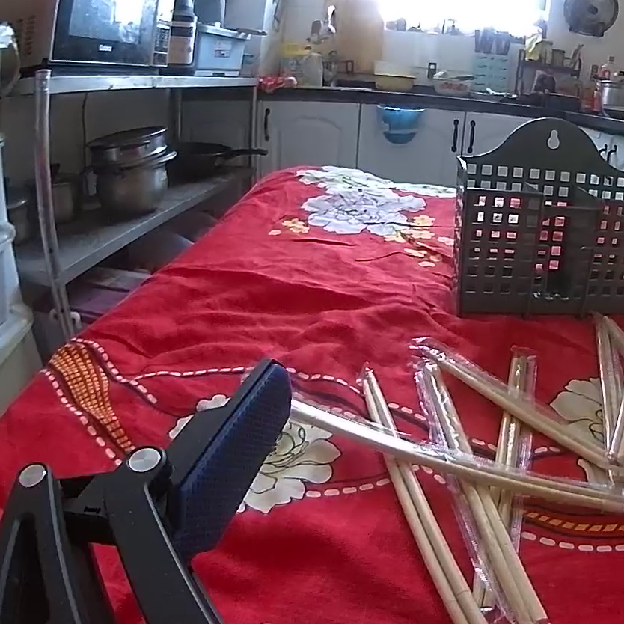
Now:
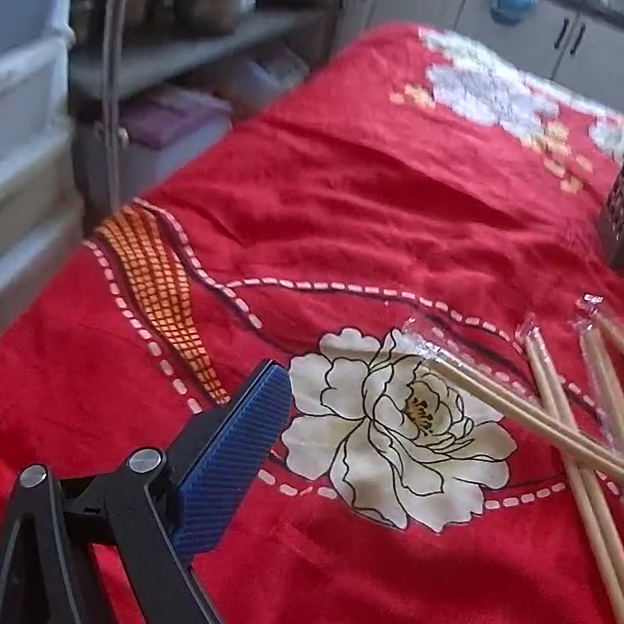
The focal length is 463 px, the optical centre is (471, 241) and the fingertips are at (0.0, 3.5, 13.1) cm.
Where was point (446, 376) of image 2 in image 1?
[291, 416]
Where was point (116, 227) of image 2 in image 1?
[59, 357]
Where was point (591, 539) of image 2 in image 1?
[409, 519]
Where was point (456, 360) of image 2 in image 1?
[299, 404]
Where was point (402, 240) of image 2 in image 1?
[266, 333]
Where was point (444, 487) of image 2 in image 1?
[276, 485]
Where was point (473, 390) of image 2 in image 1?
[310, 421]
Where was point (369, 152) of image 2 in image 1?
[244, 275]
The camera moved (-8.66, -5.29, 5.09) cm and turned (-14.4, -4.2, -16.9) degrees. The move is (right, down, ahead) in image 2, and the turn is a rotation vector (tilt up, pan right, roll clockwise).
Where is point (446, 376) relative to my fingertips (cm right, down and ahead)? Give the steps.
In image 1: (291, 416)
Lens distortion: too large to triangulate
Estimated depth: about 18.2 cm
Right of the camera: about -1.0 cm
Down from the camera: about 5.5 cm
Offset = (right, down, depth) - fingertips = (-1.0, 5.5, 18.2) - (0.0, 3.5, 13.1) = (-1.0, 2.0, 5.1) cm
Between the fingers? no
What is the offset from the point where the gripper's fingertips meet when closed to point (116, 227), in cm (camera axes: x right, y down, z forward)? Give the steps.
In image 1: (59, 357)
Lens distortion: large, but it has little effect on this depth
Corrected for the turn = (59, 357) rotated by (14.4, 4.2, 16.9) degrees = (117, 125)
Disparity in y = 125 - 227 = -102 px
Pixels from centre = 125 - 241 = -116 px
Depth = (focal length * move down - pixels from centre * move ahead) / disparity = (463 * (-5.29) - (-116) * 5.09) / (-102) = (-2449.27 - (-590.44)) / (-102) = -1858.83 / (-102) = 18.2 cm
Right of the camera: about -17.9 cm
Down from the camera: about -0.7 cm
Offset = (right, down, depth) - fingertips = (-17.9, -0.7, 18.2) - (0.0, 3.5, 13.1) = (-17.9, -4.2, 5.1) cm
Between the fingers? no
